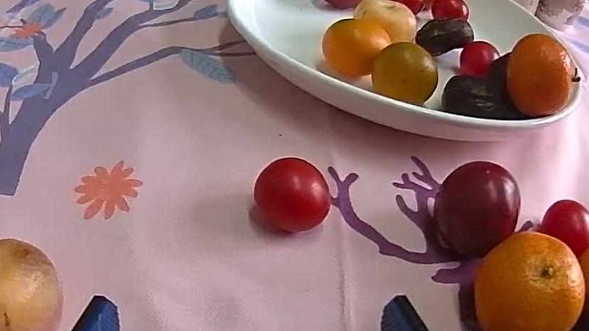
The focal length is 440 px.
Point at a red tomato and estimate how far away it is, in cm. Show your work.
Pixel: (293, 197)
Edges: (275, 161), (308, 229)
Size in pixels = √((308 - 275)² + (229 - 161)²) = 76 px
Actual size ≈ 3.0 cm
Depth = focal length × actual size / size in pixels = 440 × 3.0 / 76 = 17.4 cm
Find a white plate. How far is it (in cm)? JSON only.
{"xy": [277, 10], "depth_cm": 30.6}
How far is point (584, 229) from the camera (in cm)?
16.1
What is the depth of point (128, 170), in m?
0.205
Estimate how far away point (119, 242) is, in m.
0.179
